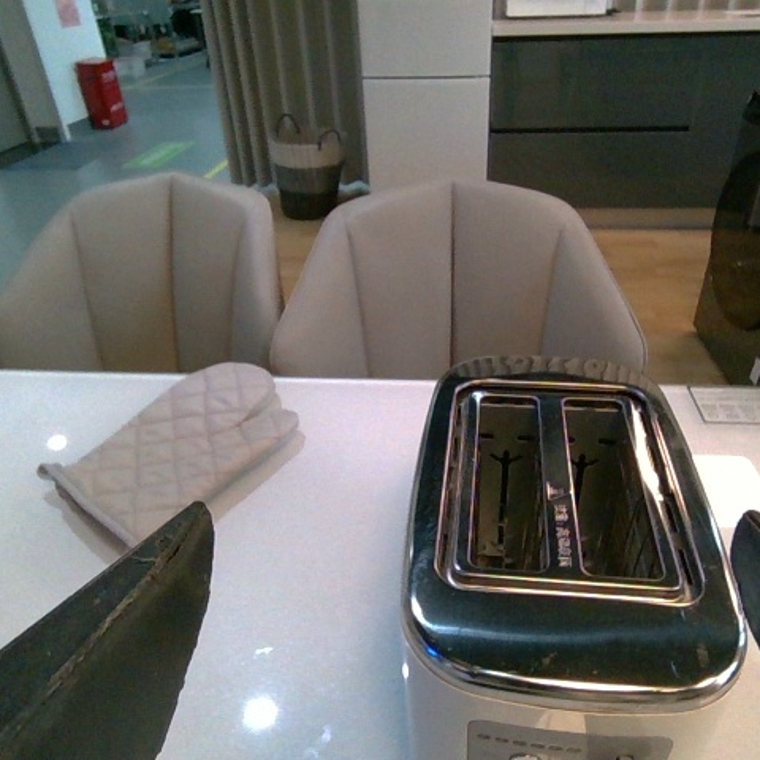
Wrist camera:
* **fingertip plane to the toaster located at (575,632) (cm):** 10
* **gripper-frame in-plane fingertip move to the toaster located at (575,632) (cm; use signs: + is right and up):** (+6, -15)
